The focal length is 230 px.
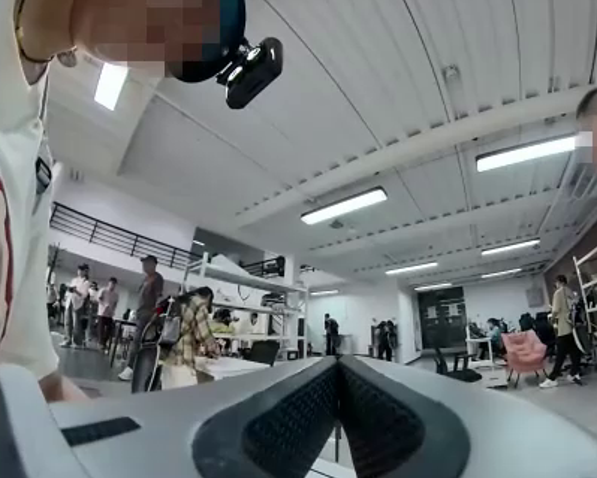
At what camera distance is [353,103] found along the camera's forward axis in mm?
1822

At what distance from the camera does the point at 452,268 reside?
15.698 feet

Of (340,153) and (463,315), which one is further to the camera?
(463,315)

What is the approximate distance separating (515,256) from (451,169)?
3.877 metres

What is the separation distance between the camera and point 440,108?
5.424ft

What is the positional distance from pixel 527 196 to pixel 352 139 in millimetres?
3043

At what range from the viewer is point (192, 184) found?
3193 mm

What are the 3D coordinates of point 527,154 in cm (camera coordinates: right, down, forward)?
(210.4, -84.1, 139.4)

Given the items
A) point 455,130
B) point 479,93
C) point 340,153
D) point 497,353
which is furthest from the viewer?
point 497,353

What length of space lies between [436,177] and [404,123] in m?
1.039

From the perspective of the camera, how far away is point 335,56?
1443 millimetres

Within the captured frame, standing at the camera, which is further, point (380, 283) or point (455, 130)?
point (380, 283)

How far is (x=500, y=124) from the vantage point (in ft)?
4.687

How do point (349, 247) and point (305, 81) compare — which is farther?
point (349, 247)

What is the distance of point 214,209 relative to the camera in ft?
12.614

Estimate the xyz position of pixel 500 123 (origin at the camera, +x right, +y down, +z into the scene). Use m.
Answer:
(1.780, -1.099, 1.422)

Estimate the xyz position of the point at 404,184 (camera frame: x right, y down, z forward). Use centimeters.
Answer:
(141.4, -75.5, 278.1)

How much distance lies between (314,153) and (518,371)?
447.3 cm

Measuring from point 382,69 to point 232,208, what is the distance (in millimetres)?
3004

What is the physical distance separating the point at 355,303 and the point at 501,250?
3439 millimetres

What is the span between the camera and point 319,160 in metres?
2.571

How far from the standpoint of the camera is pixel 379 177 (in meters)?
2.707

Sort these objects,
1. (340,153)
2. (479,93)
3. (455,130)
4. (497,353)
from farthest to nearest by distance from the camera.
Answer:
(497,353) > (340,153) > (455,130) > (479,93)
